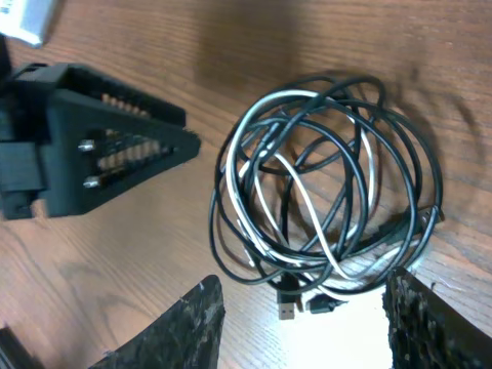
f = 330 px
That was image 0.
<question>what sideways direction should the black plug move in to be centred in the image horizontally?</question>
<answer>Left</answer>
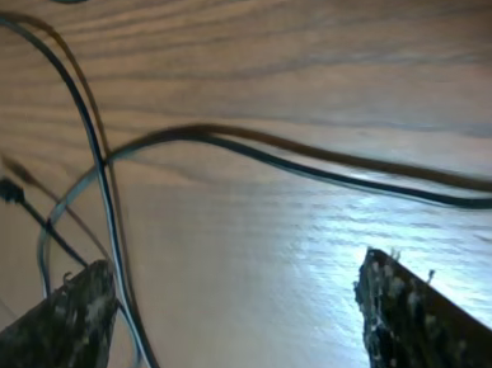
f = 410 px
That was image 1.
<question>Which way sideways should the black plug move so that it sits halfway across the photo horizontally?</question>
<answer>Right</answer>
